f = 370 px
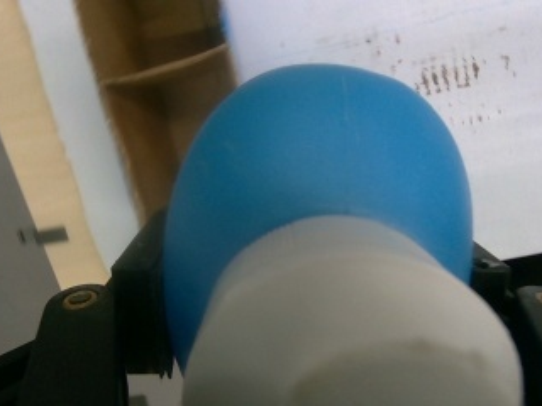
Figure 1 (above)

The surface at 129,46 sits 13.3 inches from the camera.
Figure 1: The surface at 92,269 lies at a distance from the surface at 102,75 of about 12.0 inches.
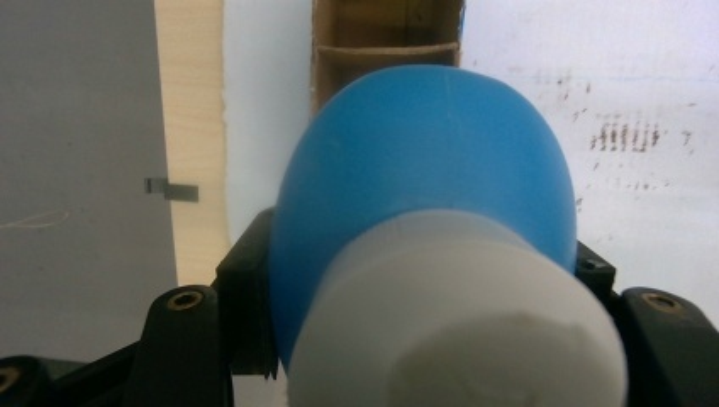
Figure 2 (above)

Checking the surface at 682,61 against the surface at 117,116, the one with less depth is the surface at 682,61.
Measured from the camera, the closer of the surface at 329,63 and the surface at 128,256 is the surface at 329,63.
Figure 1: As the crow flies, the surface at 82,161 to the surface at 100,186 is 1.5 inches.
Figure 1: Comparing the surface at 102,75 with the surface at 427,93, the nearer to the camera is the surface at 102,75.
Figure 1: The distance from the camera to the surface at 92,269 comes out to 18.8 inches.
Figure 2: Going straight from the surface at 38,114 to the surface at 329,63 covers 46.2 inches.
